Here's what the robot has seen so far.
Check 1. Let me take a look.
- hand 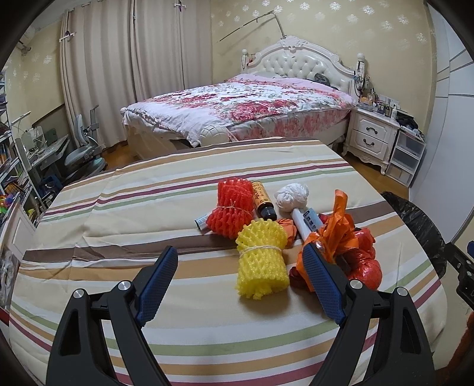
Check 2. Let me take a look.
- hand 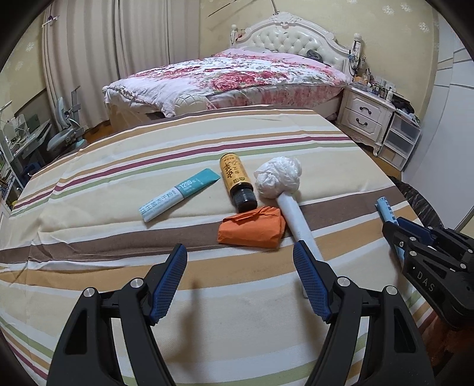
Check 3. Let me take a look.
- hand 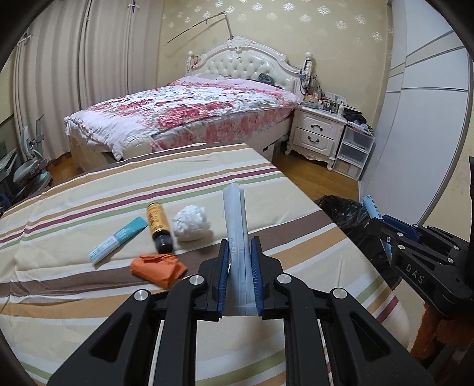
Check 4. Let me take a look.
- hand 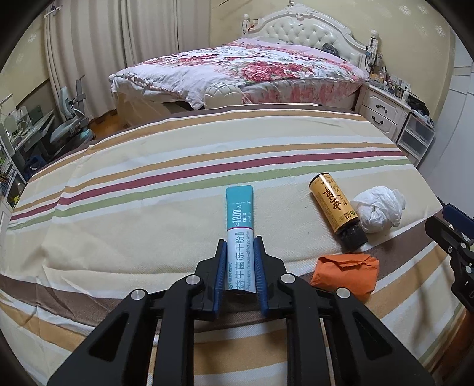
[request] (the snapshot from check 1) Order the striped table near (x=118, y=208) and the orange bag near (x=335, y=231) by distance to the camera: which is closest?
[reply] The orange bag is in front.
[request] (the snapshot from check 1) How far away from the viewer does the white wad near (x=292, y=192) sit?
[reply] 232mm or so.
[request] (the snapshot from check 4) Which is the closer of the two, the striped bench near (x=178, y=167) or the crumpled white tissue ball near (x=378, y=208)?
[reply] Should be the crumpled white tissue ball.
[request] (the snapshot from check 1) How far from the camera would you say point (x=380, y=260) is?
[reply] Estimated at 174mm.
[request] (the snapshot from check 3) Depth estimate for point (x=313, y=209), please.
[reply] It's 264mm away.
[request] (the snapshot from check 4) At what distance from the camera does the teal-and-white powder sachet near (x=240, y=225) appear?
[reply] 125mm from the camera.
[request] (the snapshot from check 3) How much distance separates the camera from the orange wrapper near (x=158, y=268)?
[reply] Somewhere near 160mm.
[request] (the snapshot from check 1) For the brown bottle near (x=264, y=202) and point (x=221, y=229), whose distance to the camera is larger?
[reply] The brown bottle near (x=264, y=202) sits farther back.
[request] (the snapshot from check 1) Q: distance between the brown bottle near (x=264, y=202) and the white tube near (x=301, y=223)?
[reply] Estimated: 56mm.
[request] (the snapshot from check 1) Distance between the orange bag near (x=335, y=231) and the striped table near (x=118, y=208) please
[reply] Around 326mm.
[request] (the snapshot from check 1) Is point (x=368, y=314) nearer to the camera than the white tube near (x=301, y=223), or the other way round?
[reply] Point (x=368, y=314).
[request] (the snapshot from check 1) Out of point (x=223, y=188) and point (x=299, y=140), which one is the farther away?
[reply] It would be point (x=299, y=140).
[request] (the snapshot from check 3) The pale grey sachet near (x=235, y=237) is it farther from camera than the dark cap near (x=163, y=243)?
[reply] No
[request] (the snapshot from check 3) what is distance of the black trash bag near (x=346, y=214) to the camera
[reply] Roughly 411mm.
